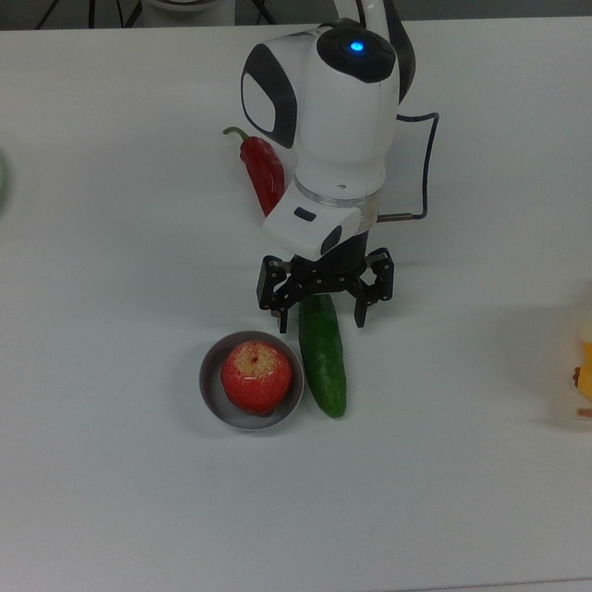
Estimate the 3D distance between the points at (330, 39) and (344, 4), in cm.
14.5
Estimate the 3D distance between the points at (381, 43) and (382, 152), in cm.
9.4
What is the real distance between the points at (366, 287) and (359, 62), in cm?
30.0
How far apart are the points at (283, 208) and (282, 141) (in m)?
0.06
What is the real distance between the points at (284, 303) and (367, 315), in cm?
10.7
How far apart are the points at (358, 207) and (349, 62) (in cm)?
14.0
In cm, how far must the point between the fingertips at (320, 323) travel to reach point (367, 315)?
5.6
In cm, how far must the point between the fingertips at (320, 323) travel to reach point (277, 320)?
5.7
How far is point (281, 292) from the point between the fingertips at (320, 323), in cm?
6.9
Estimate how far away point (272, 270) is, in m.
0.78
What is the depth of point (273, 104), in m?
0.68
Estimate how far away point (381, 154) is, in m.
0.66
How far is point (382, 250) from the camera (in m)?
0.81
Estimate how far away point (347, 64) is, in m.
0.61
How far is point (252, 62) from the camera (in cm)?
69.7
